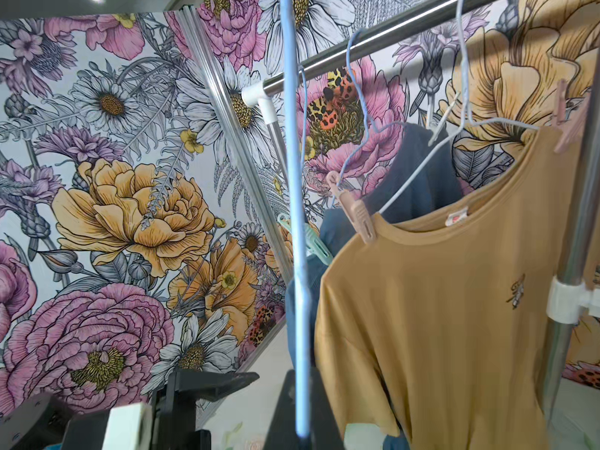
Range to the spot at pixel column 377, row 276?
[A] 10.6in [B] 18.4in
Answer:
A
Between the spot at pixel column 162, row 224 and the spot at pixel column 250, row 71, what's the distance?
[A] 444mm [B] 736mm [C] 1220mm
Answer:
A
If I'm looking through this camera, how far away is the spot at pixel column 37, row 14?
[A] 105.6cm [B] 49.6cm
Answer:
B
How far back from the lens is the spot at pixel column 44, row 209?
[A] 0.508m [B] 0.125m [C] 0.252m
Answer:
A
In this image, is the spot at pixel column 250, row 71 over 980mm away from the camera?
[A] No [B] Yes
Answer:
A
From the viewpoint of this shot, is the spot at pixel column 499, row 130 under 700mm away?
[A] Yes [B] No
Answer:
A
